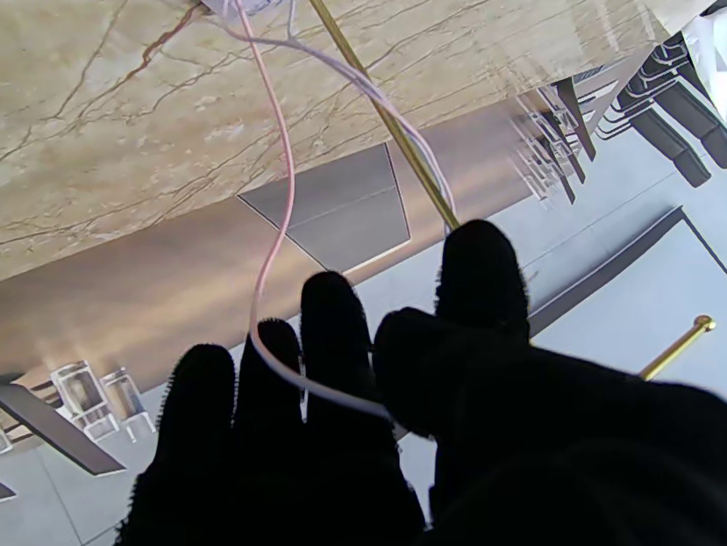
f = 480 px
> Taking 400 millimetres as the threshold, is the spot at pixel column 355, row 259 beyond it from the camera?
Yes
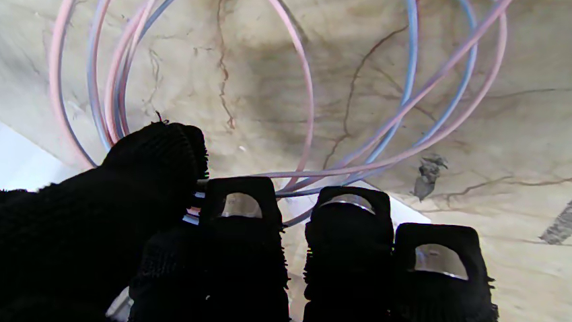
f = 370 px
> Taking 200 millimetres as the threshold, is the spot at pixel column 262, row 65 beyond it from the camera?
No
